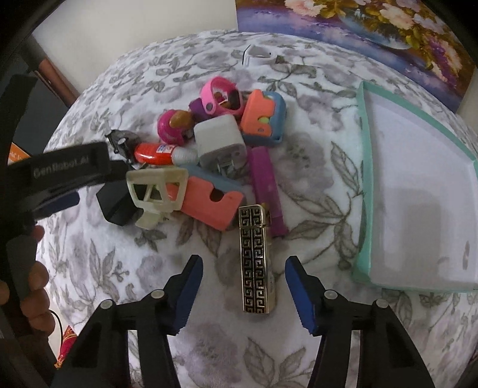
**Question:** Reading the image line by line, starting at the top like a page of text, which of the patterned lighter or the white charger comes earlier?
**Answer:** the white charger

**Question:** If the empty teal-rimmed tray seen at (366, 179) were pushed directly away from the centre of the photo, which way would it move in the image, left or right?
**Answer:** right

